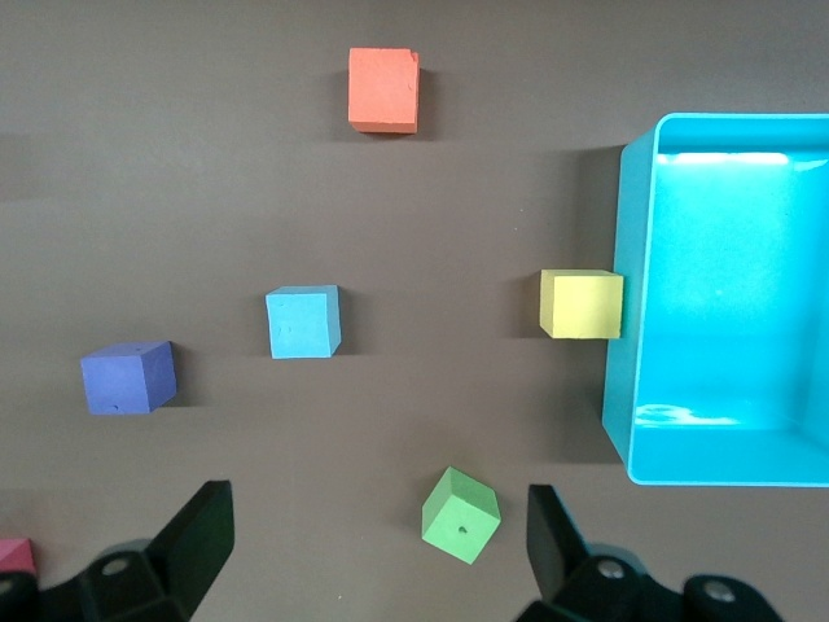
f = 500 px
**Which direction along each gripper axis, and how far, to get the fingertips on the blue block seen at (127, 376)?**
left: 0.273 meters, down: 0.041 meters and forward: 0.328 meters

